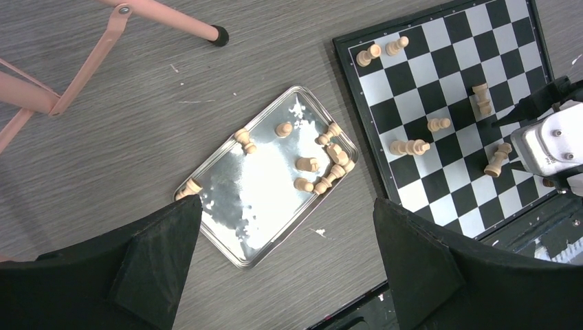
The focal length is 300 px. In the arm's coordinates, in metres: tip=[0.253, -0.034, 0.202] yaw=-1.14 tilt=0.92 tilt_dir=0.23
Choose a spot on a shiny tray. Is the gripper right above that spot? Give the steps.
Shiny tray: at (256, 209)
Where the gripper would land: (246, 185)
Gap right in the picture ≈ 0.011 m
Gap up in the picture ≈ -0.027 m
Picture right, in the arm's axes = (cos(yaw), sin(yaw)) = (cos(-1.14), sin(-1.14)) = (0.418, -0.909)
Picture up, in the arm's axes = (-sin(yaw), cos(yaw)) = (0.909, 0.418)
Move = gap right · picture right + gap up · picture up = 0.011 · (0.418, -0.909) + (-0.027) · (0.909, 0.418) = (-0.020, -0.021) m
New position = tip + move = (0.253, -0.034) + (-0.020, -0.021) = (0.233, -0.055) m
Distance to move = √((-0.020)² + (-0.021)²) = 0.029 m
Lined up (within 0.02 m)? 0.029 ≥ 0.02, so no
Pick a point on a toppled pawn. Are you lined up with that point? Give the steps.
Toppled pawn: at (399, 44)
Where the gripper would land: (246, 185)
Gap right in the picture ≈ 0.168 m
Gap up in the picture ≈ 0.159 m
Picture right, in the arm's axes = (cos(yaw), sin(yaw)) = (cos(-1.14), sin(-1.14)) = (0.418, -0.909)
Picture up, in the arm's axes = (-sin(yaw), cos(yaw)) = (0.909, 0.418)
Move = gap right · picture right + gap up · picture up = 0.168 · (0.418, -0.909) + 0.159 · (0.909, 0.418) = (0.215, -0.086) m
New position = tip + move = (0.253, -0.034) + (0.215, -0.086) = (0.468, -0.120) m
Distance to move = √(0.215² + (-0.086)²) = 0.232 m
Lined up (within 0.02 m)? 0.232 ≥ 0.02, so no
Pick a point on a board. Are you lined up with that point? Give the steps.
Board: at (476, 41)
Where the gripper would land: (246, 185)
Gap right in the picture ≈ 0.300 m
Gap up in the picture ≈ 0.187 m
Picture right, in the arm's axes = (cos(yaw), sin(yaw)) = (cos(-1.14), sin(-1.14)) = (0.418, -0.909)
Picture up, in the arm's axes = (-sin(yaw), cos(yaw)) = (0.909, 0.418)
Move = gap right · picture right + gap up · picture up = 0.300 · (0.418, -0.909) + 0.187 · (0.909, 0.418) = (0.295, -0.195) m
New position = tip + move = (0.253, -0.034) + (0.295, -0.195) = (0.548, -0.229) m
Distance to move = √(0.295² + (-0.195)²) = 0.354 m
Lined up (within 0.02 m)? 0.354 ≥ 0.02, so no
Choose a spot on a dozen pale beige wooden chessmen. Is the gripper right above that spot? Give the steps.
Dozen pale beige wooden chessmen: at (492, 170)
Where the gripper would land: (246, 185)
Gap right in the picture ≈ 0.315 m
Gap up in the picture ≈ 0.017 m
Picture right, in the arm's axes = (cos(yaw), sin(yaw)) = (cos(-1.14), sin(-1.14)) = (0.418, -0.909)
Picture up, in the arm's axes = (-sin(yaw), cos(yaw)) = (0.909, 0.418)
Move = gap right · picture right + gap up · picture up = 0.315 · (0.418, -0.909) + 0.017 · (0.909, 0.418) = (0.147, -0.279) m
New position = tip + move = (0.253, -0.034) + (0.147, -0.279) = (0.400, -0.313) m
Distance to move = √(0.147² + (-0.279)²) = 0.315 m
Lined up (within 0.02 m)? 0.315 ≥ 0.02, so no
